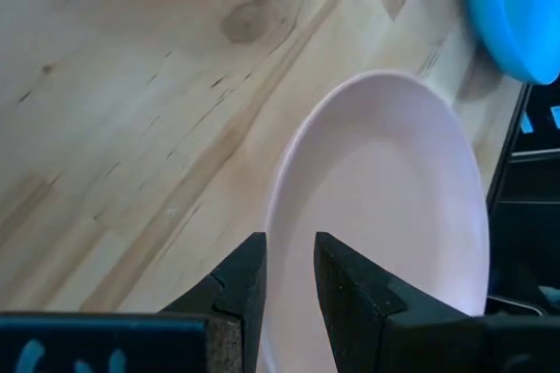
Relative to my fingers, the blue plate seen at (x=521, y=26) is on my right.
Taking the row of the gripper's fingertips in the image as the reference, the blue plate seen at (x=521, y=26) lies above it.
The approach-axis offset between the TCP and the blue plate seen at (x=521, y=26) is 0.272 m.
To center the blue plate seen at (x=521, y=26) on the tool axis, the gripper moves 0.247 m right and 0.096 m up.
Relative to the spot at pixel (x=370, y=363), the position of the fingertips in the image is higher.
